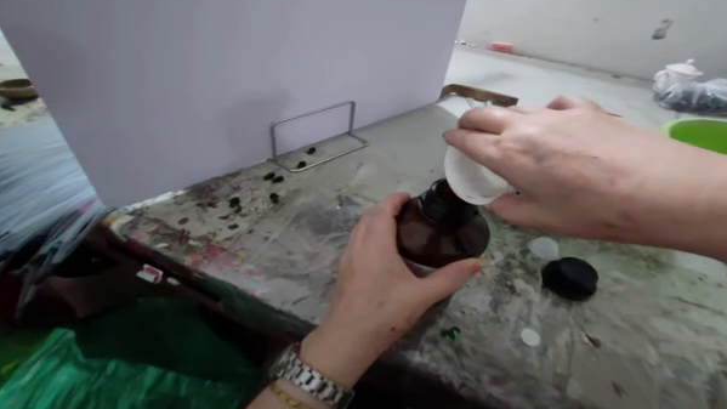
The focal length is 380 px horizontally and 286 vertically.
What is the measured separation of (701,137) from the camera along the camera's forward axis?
1.590 feet

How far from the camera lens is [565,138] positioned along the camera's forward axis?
0.548ft

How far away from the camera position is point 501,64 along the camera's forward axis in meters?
1.043

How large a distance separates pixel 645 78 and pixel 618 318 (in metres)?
1.078

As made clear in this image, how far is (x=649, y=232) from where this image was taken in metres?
0.148

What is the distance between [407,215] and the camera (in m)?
0.308

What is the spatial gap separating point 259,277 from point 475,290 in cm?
21.5

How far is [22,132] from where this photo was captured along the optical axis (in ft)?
1.745

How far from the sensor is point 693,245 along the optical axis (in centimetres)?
14.0

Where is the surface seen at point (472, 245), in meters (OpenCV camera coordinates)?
(0.086, 0.041, 0.306)

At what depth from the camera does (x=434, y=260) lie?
31.1cm

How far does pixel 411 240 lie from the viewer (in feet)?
0.992

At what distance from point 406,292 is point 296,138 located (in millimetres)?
355

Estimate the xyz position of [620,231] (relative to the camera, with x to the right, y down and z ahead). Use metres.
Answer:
(0.107, 0.015, 0.158)

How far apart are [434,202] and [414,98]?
17.39 inches

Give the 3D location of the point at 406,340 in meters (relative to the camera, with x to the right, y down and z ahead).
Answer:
(0.040, 0.152, 0.375)

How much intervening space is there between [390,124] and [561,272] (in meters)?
0.400
